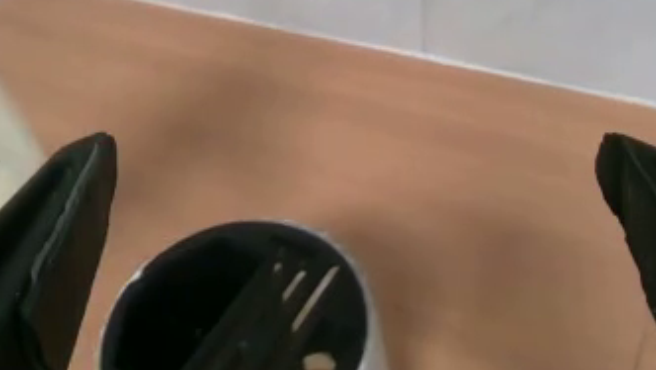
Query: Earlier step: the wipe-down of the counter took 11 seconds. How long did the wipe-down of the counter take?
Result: 11 seconds
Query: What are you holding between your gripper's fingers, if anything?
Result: I'm not holding anything between my fingers.
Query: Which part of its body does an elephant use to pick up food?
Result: An elephant uses its trunk to pick up food.
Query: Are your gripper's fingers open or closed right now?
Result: wide open
Query: What's the depth to the spot at x=200, y=86? (in cm)
Result: 84.7
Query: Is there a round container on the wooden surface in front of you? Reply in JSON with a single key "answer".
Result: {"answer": "yes"}
Query: distance camera the spot at x=417, y=353
(in cm)
Result: 52.2
